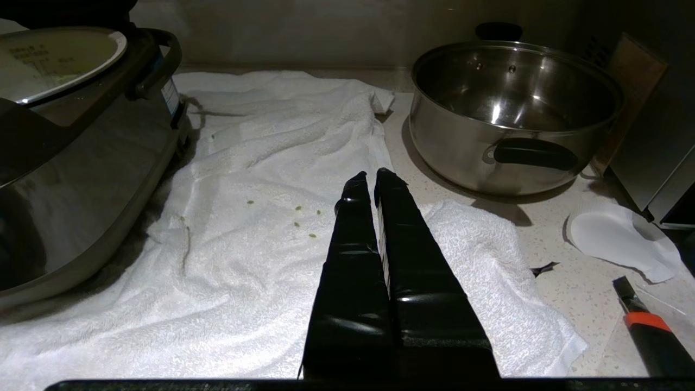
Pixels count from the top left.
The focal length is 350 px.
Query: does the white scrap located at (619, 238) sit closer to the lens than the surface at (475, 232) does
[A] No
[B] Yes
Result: A
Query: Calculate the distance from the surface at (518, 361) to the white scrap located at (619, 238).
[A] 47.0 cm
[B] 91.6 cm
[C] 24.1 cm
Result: C
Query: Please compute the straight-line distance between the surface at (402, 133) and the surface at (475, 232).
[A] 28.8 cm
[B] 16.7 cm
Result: A
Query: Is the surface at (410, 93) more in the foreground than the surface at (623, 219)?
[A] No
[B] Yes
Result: A
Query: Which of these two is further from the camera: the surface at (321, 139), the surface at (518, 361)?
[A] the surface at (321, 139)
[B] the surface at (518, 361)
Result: A
